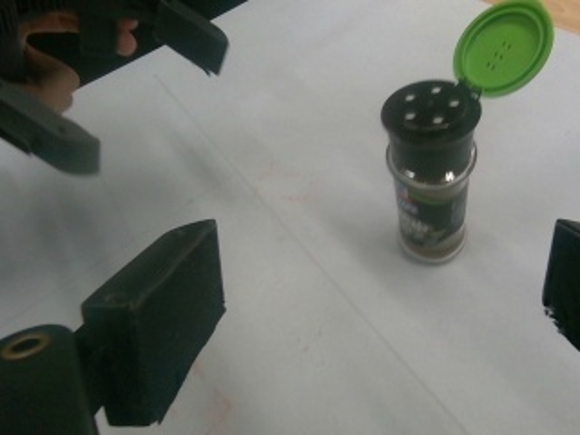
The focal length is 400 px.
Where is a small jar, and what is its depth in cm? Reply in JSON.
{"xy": [432, 111], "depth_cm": 16.2}
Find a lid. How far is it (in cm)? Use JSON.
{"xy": [506, 40], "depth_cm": 16.3}
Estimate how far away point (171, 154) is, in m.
0.338
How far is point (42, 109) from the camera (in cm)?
15.5
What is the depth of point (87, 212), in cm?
31.4
